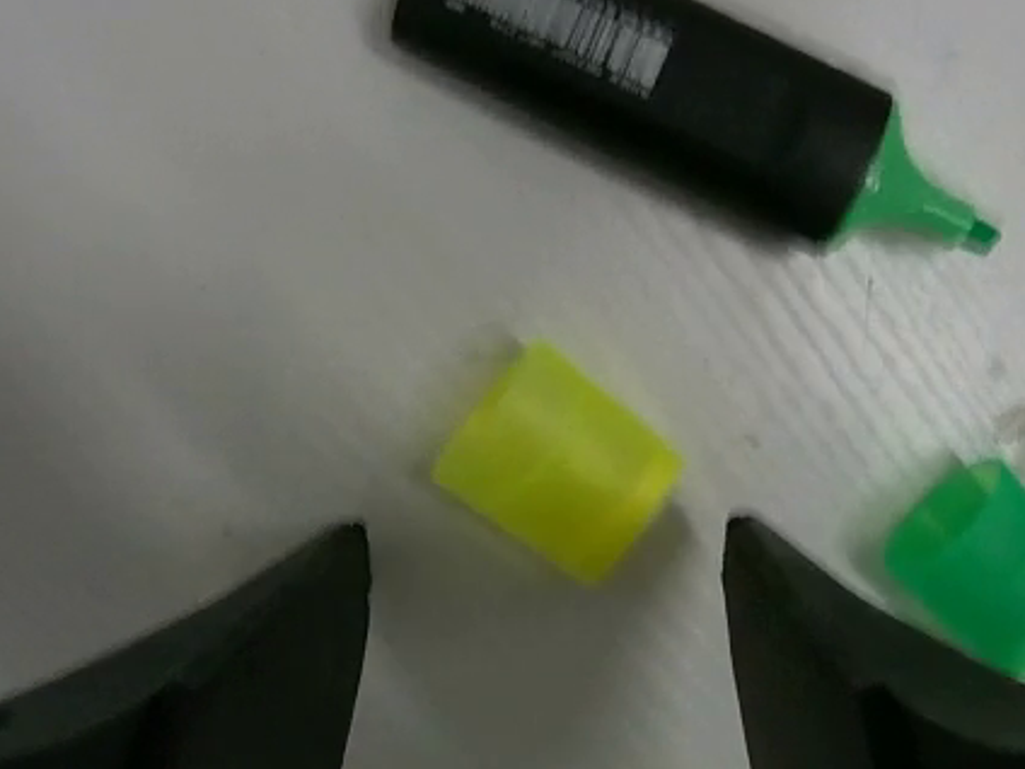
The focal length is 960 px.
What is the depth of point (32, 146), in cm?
13.8
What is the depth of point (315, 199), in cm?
14.5
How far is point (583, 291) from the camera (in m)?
0.154
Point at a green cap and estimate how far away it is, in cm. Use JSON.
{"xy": [975, 552], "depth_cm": 15.9}
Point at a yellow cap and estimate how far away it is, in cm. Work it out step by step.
Location: (552, 460)
Opposite edges: (481, 404), (642, 533)
Size in pixels = sqrt((642 - 481)^2 + (533 - 404)^2) = 206 px
Actual size ≈ 3.2 cm
Distance = focal length * actual size / size in pixels = 960 * 3.2 / 206 = 14.9 cm
